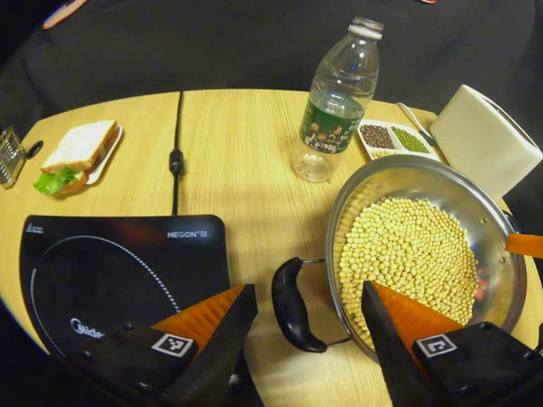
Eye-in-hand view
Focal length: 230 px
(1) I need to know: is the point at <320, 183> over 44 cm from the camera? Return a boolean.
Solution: False
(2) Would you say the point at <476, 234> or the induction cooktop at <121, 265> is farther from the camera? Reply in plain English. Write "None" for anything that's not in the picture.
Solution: The point at <476, 234>, by depth.
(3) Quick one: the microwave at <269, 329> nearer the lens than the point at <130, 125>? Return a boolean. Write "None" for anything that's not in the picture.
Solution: None
